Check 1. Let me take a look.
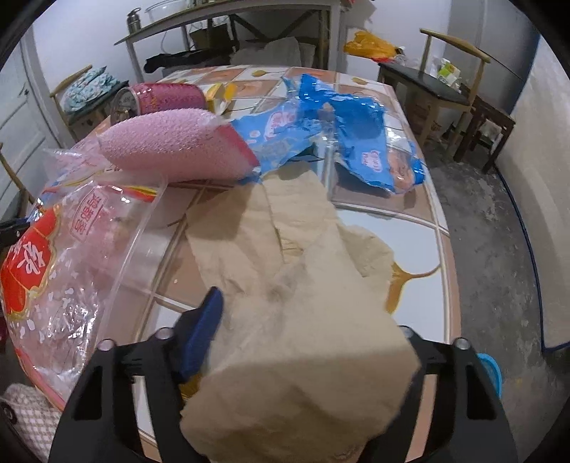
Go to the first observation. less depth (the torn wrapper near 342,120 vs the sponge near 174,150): the sponge
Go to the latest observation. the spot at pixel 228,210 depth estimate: 0.163 metres
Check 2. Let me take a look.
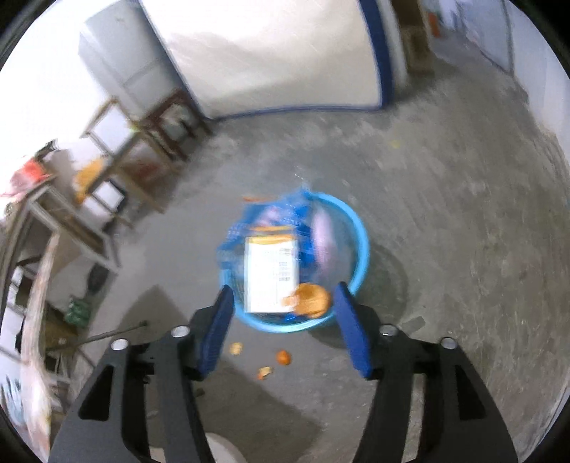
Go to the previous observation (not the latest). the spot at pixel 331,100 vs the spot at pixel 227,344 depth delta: 0.079 metres
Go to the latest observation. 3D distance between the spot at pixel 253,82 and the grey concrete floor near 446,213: 1.185 metres
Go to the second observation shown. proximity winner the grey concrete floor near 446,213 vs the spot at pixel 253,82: the grey concrete floor near 446,213
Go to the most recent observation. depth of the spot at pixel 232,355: 0.508 metres
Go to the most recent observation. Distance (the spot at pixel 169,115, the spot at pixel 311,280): 1.345 metres
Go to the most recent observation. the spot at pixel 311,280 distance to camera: 0.305 metres
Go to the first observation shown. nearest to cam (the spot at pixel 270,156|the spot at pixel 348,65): the spot at pixel 270,156
